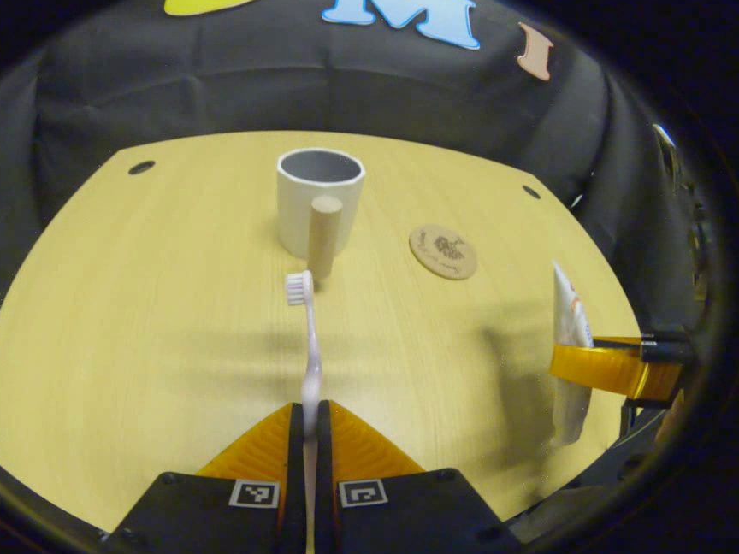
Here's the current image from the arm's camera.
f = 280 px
(1) Relative to the camera, is the round cork coaster @ (444, 251) farther off than the light wooden table @ (138, 335)?
[A] Yes [B] No
Solution: A
(2) Relative to the camera, is the pale toothbrush @ (311, 390) farther off than the point at (422, 339)?
[A] No [B] Yes
Solution: A
(3) Relative to the camera, is the point at (331, 301) farther off than the point at (256, 166)?
[A] No [B] Yes
Solution: A
(4) Relative to the camera, is the point at (317, 262) farther off than the point at (381, 206)?
[A] No [B] Yes
Solution: A
